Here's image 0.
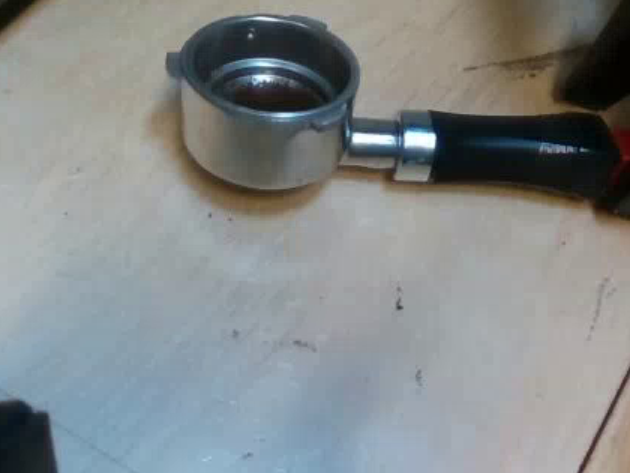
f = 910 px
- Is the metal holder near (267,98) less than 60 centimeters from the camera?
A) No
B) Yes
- B
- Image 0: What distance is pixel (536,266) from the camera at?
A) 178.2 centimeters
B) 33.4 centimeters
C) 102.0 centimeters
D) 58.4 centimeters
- B
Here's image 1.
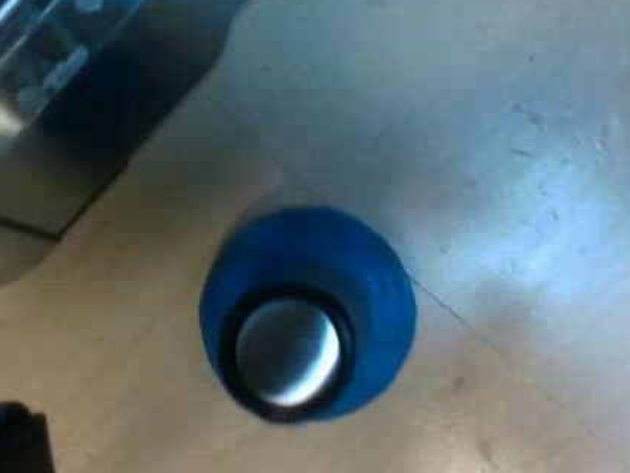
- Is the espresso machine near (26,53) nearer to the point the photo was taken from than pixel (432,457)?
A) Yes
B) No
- A
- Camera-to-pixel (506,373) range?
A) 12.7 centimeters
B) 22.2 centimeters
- B
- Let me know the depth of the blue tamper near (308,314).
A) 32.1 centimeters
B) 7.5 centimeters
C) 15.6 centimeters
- C
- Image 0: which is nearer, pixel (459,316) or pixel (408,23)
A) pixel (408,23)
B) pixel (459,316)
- B
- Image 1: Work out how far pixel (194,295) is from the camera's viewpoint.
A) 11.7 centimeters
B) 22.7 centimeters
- B
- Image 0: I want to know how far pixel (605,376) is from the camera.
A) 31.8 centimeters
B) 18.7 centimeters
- A
